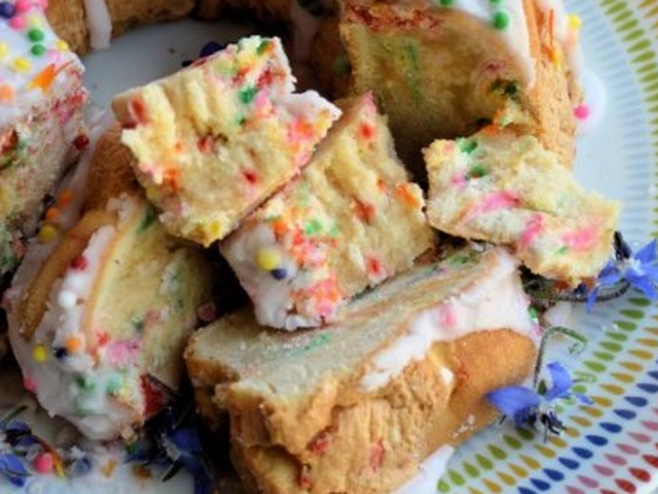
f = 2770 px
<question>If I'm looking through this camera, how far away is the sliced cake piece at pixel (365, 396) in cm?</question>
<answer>78.7 centimeters</answer>
